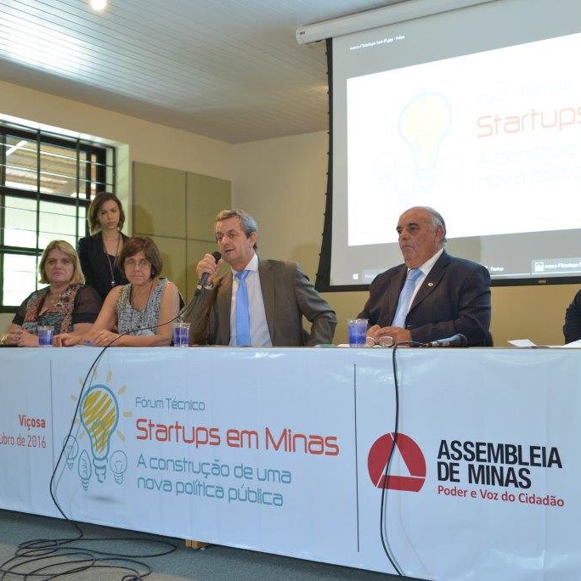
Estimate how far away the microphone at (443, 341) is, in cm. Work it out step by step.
Edges: (425, 343), (466, 342)
Actual size across the line of sight ≈ 14.0 cm
Size in pixels = √((466 - 425)² + (343 - 342)²) = 41 px
Focal length ≈ 850 px
Depth = focal length · actual size / size in pixels = 850 · 14.0 / 41 = 290.2 cm
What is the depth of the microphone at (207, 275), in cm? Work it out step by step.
Edges: (218, 251), (199, 289)
Actual size across the line of sight ≈ 19.2 cm
Size in pixels = √((218 - 199)² + (289 - 251)²) = 42 px
Depth = focal length · actual size / size in pixels = 850 · 19.2 / 42 = 388.6 cm
